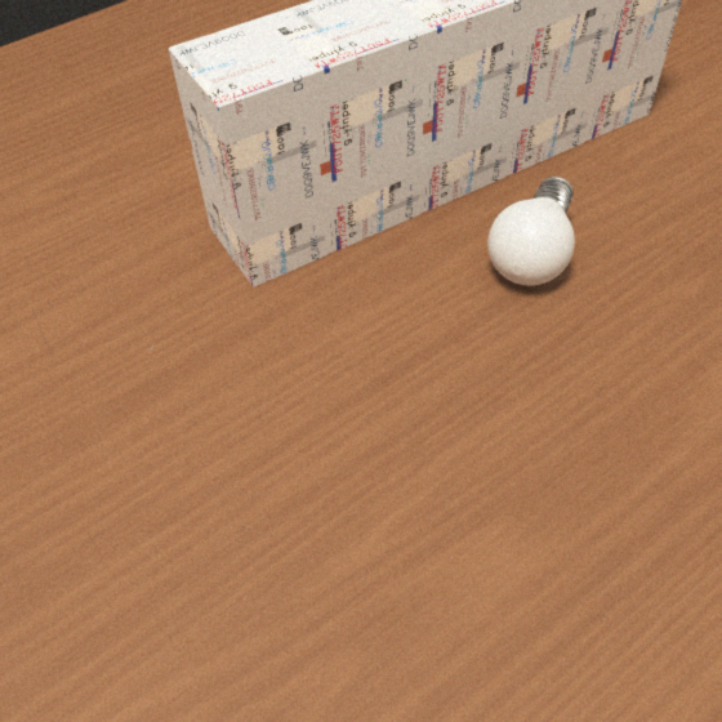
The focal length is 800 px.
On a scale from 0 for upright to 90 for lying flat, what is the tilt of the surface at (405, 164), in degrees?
0
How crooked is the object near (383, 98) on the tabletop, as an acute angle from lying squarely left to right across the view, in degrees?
31
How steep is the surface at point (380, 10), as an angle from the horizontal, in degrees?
0
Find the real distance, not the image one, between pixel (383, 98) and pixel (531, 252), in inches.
4
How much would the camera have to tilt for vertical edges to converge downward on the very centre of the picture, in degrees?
38
